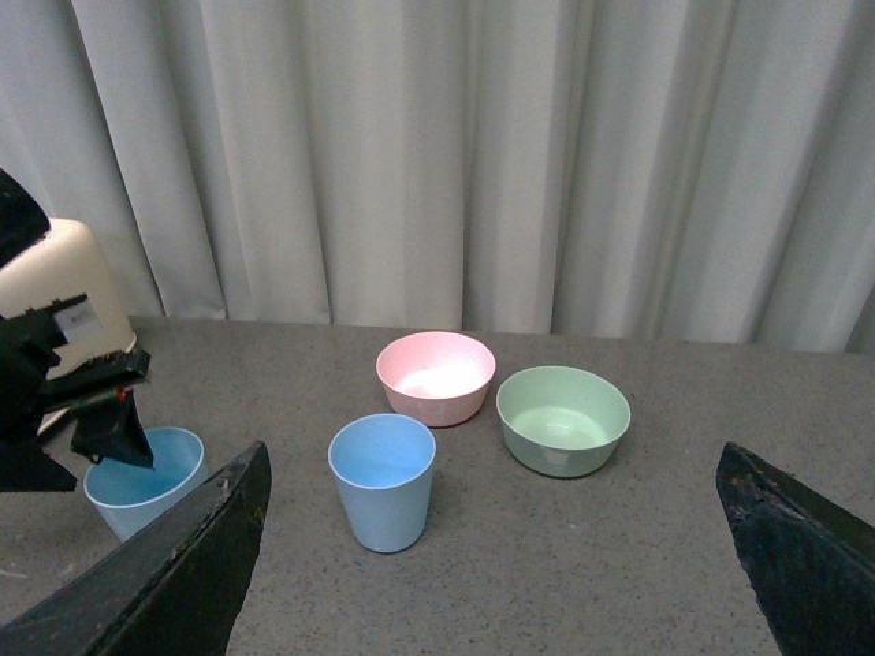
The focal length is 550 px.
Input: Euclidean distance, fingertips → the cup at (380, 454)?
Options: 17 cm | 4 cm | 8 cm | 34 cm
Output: 34 cm
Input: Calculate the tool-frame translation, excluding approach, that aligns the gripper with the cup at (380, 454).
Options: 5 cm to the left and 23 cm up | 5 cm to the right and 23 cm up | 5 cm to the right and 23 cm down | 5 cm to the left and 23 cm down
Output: 5 cm to the left and 23 cm down
